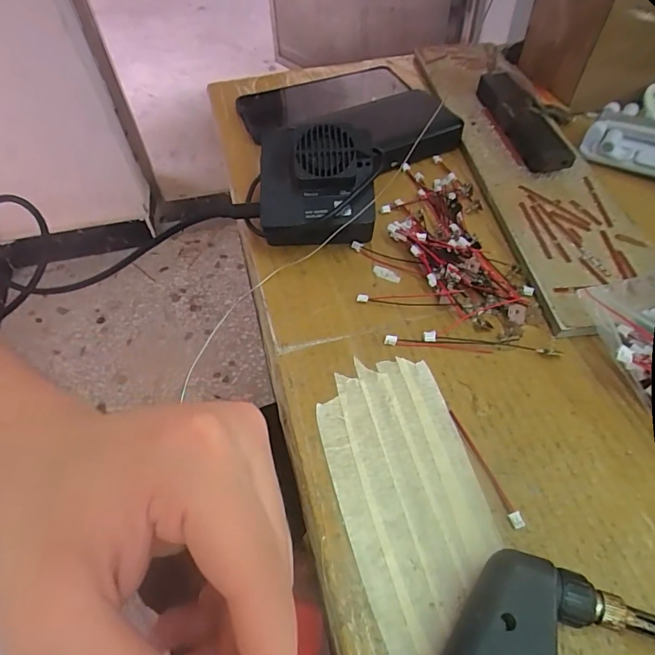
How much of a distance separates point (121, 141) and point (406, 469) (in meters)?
1.335

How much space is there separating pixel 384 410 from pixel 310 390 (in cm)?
4.3

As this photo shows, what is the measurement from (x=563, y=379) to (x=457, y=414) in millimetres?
65

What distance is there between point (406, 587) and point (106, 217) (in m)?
1.445

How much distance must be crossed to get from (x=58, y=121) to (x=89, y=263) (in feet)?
1.432

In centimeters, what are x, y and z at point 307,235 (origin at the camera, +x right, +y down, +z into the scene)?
(-1.4, -6.3, 31.5)

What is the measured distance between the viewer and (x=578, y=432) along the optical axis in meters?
0.241

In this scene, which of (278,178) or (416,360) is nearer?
(416,360)

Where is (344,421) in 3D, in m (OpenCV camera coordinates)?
(0.009, 0.051, 0.248)

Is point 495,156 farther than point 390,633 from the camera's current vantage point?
Yes

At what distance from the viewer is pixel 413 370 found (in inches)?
10.52

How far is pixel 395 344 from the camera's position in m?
0.277

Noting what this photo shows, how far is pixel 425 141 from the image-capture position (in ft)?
1.272

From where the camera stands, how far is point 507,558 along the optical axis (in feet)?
0.616

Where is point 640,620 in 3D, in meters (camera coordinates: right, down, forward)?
(0.121, 0.113, 0.176)

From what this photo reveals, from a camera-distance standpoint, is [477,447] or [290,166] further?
[290,166]

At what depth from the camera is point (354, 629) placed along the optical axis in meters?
0.191

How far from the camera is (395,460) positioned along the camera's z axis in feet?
0.770

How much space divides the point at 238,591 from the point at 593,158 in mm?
418

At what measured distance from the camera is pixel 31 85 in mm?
1074

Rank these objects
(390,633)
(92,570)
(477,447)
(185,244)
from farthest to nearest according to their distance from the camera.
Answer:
(185,244) > (477,447) > (390,633) > (92,570)

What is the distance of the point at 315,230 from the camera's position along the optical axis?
309 mm

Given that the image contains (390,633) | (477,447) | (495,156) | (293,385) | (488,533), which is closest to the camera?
(390,633)
